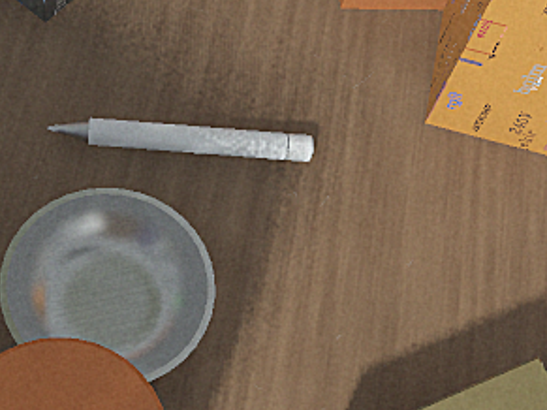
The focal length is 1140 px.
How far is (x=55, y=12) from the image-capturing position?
1.847ft

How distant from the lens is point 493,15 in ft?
1.609

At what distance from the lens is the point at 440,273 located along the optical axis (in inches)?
21.08

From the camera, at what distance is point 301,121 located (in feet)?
1.839

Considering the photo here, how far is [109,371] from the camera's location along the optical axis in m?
0.376

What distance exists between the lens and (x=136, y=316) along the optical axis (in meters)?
0.497
